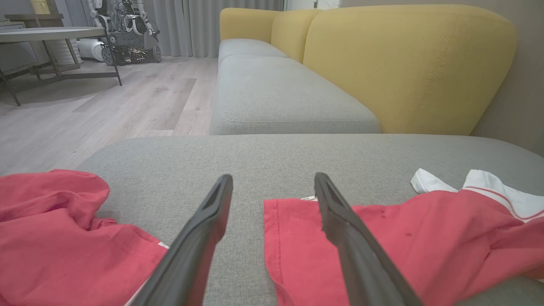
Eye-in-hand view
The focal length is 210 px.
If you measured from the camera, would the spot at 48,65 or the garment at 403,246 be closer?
The garment at 403,246
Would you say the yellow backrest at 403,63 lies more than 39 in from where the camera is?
No
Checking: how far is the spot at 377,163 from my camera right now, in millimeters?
About 364 mm
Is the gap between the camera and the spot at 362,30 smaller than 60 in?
Yes
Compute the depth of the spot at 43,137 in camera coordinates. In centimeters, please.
About 105.3 cm
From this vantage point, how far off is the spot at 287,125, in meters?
About 0.618 m
